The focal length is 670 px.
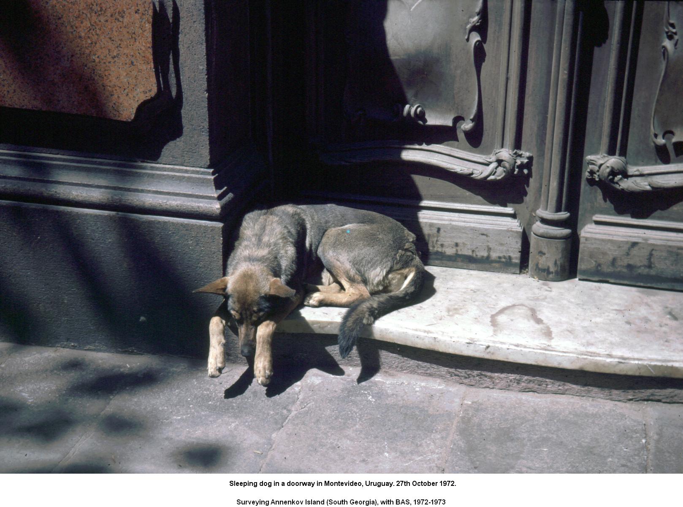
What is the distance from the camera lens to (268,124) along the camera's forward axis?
17.3 ft

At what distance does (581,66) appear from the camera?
15.1 ft

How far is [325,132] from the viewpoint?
17.8ft

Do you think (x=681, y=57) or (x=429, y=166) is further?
(x=429, y=166)

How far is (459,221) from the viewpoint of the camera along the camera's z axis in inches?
206

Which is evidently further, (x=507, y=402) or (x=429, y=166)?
(x=429, y=166)

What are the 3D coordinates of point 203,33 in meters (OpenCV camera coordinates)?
(-0.88, -1.40, 4.26)

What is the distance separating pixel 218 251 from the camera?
4.50m

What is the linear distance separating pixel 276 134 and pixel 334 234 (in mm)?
1017

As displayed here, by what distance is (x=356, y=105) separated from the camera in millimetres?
5254

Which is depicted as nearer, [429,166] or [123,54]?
[123,54]

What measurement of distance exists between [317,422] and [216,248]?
1.33 m

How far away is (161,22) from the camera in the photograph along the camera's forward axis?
4266mm

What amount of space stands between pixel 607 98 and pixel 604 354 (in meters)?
1.77

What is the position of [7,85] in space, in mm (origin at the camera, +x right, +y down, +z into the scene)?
(-2303, -1155, 4629)

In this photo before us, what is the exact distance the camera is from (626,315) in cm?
453

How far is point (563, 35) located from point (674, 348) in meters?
2.16

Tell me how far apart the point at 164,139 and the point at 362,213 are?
1535 millimetres

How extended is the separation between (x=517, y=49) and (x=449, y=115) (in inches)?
26.5

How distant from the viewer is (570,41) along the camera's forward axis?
14.8ft

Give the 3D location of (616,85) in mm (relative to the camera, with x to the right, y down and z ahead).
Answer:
(1867, -1143, 4559)
